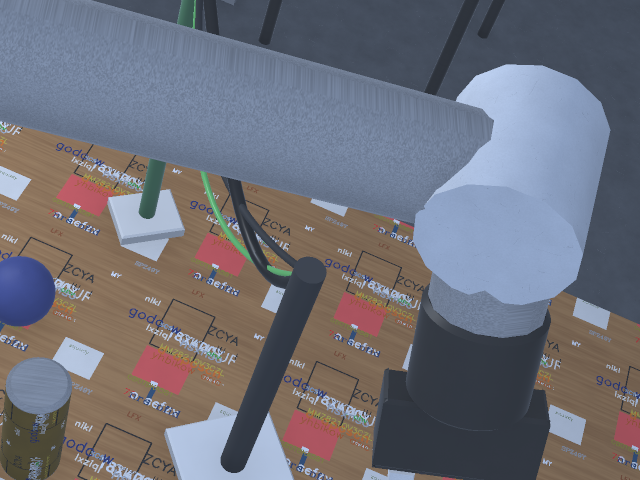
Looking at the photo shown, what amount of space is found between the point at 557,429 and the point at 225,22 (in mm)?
1623

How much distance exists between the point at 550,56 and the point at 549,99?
234.9cm

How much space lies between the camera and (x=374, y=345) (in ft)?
4.138

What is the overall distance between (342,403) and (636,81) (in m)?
1.899

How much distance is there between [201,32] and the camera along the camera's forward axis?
545mm

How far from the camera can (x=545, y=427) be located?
2.130ft

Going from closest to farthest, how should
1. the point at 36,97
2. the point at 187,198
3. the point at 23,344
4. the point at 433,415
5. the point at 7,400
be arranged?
1. the point at 36,97
2. the point at 433,415
3. the point at 7,400
4. the point at 23,344
5. the point at 187,198

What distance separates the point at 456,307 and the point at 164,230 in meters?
0.702

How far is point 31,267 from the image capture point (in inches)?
44.87

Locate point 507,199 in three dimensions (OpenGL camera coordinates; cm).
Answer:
(8.3, 1.8, -54.3)

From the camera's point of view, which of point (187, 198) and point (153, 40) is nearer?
point (153, 40)

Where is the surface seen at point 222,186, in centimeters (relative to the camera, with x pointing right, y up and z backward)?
(-10.7, 5.9, -134.0)

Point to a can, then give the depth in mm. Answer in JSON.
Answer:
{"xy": [34, 418], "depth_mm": 986}

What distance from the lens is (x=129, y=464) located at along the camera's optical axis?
1.115 meters

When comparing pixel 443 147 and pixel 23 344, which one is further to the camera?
pixel 23 344

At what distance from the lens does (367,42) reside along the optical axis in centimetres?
273.4

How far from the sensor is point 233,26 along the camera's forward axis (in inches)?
104.73

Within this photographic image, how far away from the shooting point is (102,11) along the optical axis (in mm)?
524
